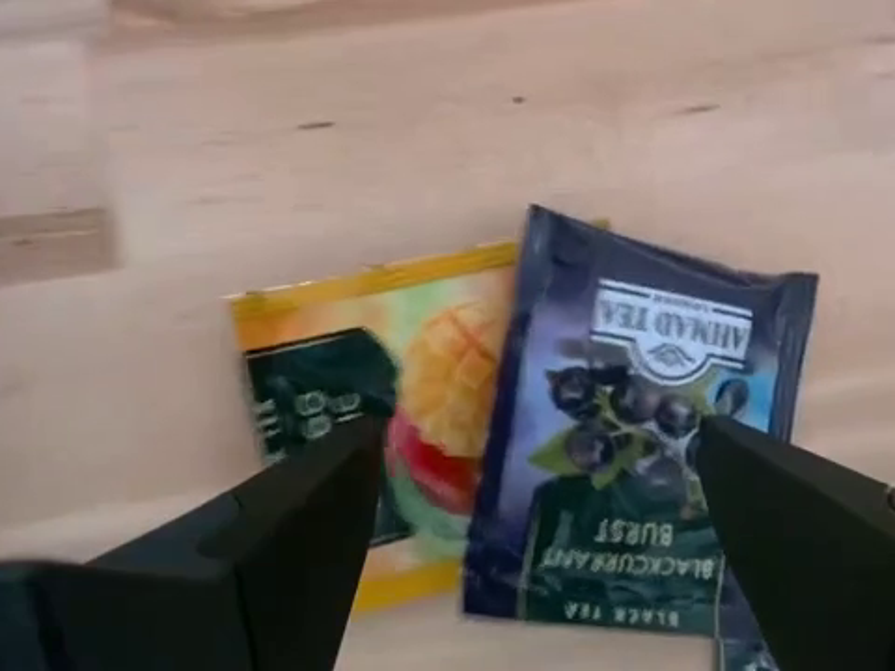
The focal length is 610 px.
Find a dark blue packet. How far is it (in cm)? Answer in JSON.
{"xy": [657, 338], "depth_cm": 11.8}
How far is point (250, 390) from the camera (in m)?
0.12
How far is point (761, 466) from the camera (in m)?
0.09
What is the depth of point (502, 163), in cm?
12.5
